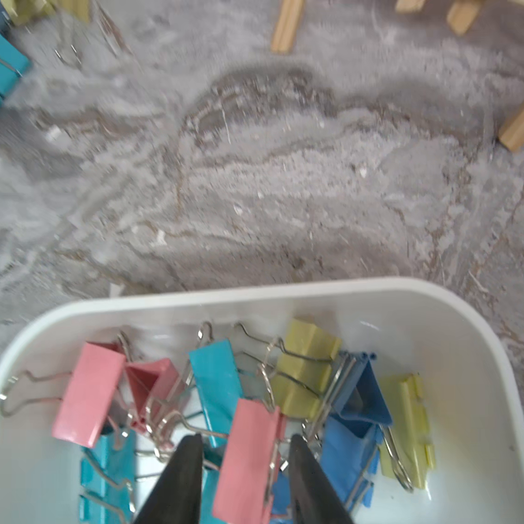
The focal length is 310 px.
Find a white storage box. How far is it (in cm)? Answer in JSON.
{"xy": [477, 511], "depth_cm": 15.9}
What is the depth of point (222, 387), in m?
0.18
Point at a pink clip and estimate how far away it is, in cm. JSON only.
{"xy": [95, 378], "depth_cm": 17.6}
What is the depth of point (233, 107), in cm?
24.2
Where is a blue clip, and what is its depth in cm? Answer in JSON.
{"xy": [212, 359], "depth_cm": 17.8}
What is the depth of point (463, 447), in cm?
16.7
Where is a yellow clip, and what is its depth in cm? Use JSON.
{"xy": [403, 391], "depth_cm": 18.4}
